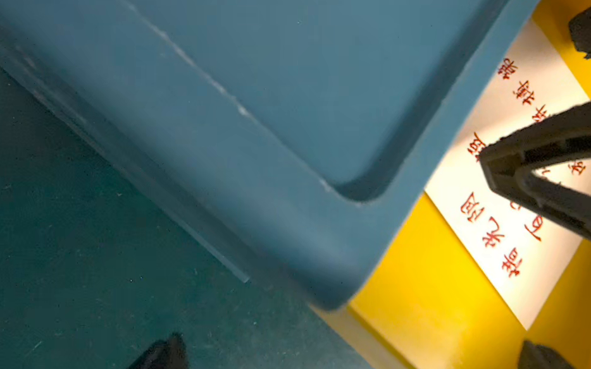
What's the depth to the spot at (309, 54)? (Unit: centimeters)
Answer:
7.7 centimetres.
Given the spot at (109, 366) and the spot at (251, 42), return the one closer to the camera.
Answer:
The spot at (251, 42).
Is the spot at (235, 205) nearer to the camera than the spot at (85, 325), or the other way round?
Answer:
The spot at (235, 205).
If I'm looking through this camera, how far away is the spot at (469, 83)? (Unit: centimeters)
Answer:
7.8 centimetres.
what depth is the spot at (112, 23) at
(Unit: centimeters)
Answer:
6.8 centimetres.
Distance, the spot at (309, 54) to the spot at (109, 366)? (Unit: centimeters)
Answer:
24.4 centimetres.
